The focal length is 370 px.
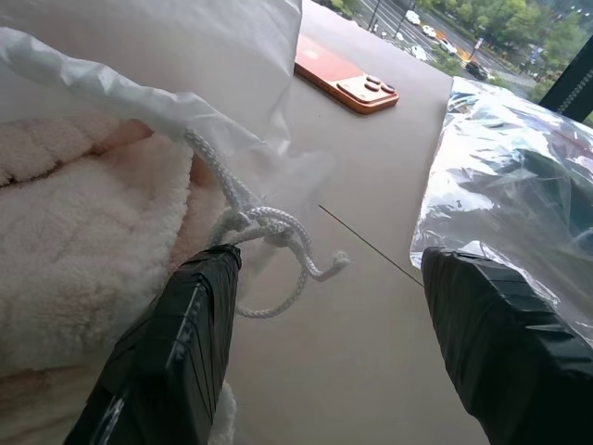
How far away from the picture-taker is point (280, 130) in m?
0.21

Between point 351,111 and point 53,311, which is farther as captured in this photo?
point 351,111

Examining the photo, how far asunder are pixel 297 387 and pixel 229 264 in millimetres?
78

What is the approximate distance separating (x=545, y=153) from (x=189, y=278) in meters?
0.34

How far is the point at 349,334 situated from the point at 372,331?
12mm

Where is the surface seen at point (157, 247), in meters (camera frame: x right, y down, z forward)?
(-0.033, 0.006, 0.094)

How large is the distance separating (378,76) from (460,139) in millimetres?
147

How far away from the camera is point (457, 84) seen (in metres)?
0.42

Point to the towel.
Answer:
[74, 232]

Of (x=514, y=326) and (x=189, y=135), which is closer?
(x=514, y=326)

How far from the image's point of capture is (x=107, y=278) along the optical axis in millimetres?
80

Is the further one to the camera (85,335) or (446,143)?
(446,143)

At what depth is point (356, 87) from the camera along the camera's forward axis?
0.36m

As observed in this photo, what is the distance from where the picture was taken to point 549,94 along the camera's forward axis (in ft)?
2.21

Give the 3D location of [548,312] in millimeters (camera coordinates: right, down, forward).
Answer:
(44, 15, 63)

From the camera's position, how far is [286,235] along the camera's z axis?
0.347 feet

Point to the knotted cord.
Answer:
(269, 232)

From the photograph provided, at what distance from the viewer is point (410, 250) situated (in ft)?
0.70

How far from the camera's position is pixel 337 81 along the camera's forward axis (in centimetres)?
35.9
